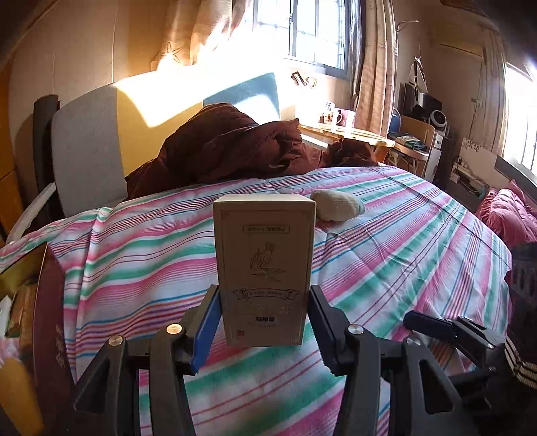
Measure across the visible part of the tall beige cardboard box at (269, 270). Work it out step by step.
True size ≈ 4.9 cm
Edge pixels: (217, 270), (310, 270)
Size in pixels = 310 - 217 = 93 px
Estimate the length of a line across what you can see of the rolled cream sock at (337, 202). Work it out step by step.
True size ≈ 4.5 cm
Edge pixels: (337, 190), (337, 222)
Size in pixels = 222 - 190 = 32 px
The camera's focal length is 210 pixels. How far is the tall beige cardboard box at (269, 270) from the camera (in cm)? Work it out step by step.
Distance = focal length * true size / size in pixels = 210 * 4.9 / 93 = 11.1 cm
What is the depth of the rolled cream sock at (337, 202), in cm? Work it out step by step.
Distance = focal length * true size / size in pixels = 210 * 4.5 / 32 = 29.5 cm
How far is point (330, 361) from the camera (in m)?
0.066
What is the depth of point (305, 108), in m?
1.083
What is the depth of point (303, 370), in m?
0.125
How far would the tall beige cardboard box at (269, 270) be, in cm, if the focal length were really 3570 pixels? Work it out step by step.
Distance = focal length * true size / size in pixels = 3570 * 4.9 / 93 = 188.1 cm
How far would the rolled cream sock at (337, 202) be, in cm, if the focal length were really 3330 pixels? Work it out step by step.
Distance = focal length * true size / size in pixels = 3330 * 4.5 / 32 = 468.3 cm
